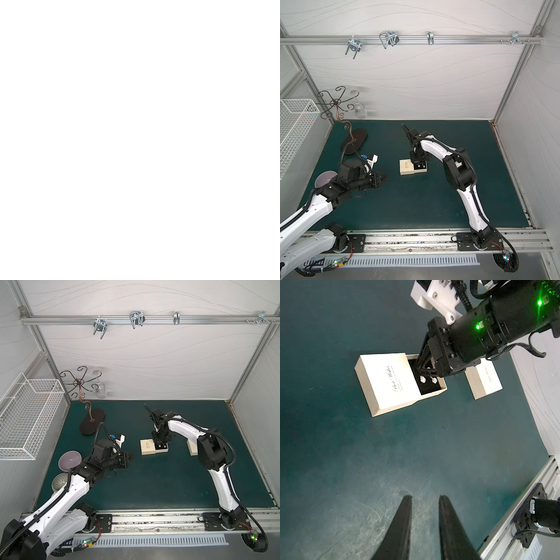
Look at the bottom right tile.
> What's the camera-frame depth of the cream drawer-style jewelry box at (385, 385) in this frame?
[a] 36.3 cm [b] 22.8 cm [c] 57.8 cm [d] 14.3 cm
b
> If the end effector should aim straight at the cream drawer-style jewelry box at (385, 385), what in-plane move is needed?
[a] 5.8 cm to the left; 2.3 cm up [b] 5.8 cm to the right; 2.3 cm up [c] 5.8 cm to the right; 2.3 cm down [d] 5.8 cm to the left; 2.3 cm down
a
